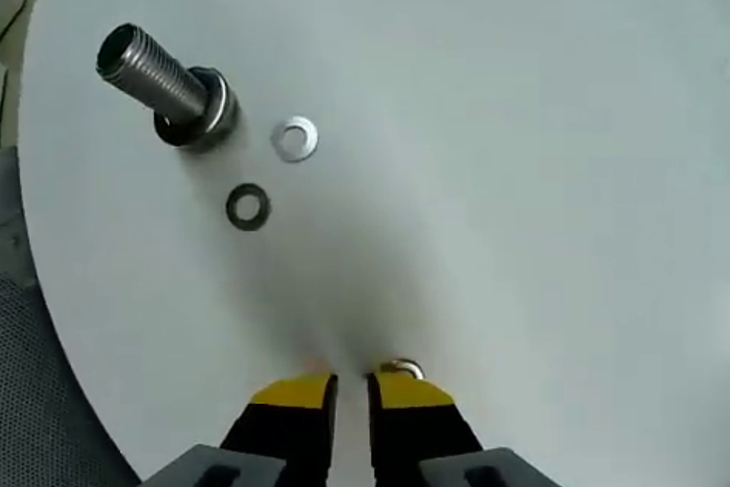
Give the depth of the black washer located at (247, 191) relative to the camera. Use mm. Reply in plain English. The depth of the black washer located at (247, 191) is 128 mm.
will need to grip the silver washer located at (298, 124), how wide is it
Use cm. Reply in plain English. The silver washer located at (298, 124) is approximately 1.9 cm in width.
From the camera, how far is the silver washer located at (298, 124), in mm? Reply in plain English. From the lens, the silver washer located at (298, 124) is about 128 mm away.
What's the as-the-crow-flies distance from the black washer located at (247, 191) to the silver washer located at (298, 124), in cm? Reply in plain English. Measured in 3D, the distance from the black washer located at (247, 191) to the silver washer located at (298, 124) is 3.5 cm.
